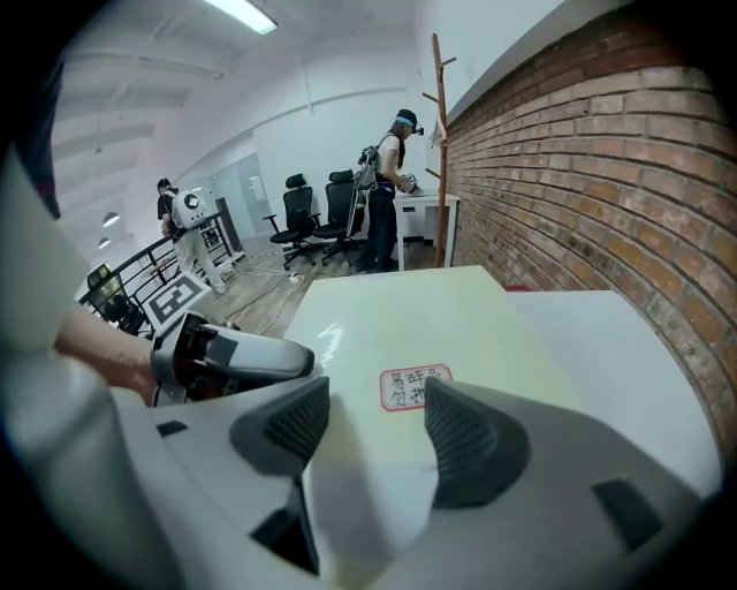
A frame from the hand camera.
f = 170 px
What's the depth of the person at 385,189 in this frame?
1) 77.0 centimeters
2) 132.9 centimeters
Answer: 2)
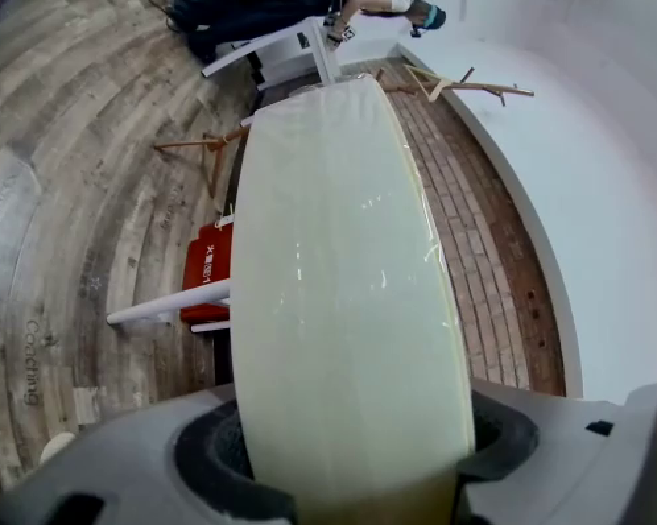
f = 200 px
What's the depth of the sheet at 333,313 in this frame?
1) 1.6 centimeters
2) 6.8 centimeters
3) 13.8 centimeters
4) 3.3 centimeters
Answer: 2)
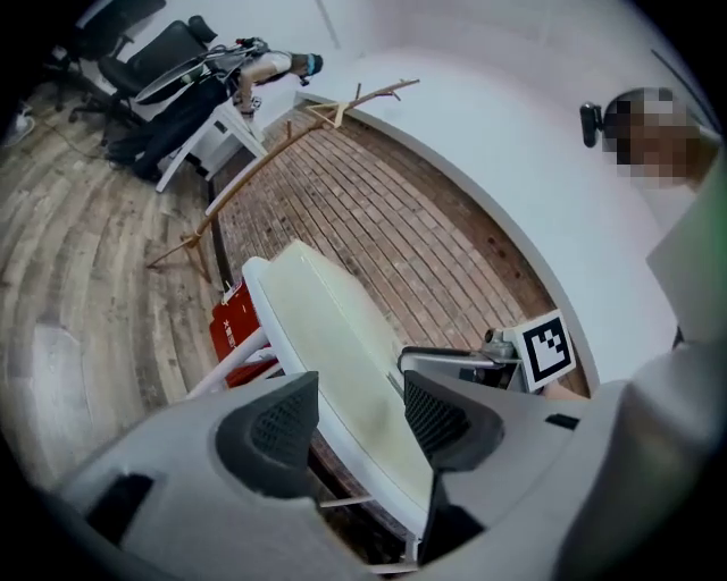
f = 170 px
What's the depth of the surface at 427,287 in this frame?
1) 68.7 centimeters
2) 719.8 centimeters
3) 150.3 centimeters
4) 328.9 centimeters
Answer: 1)
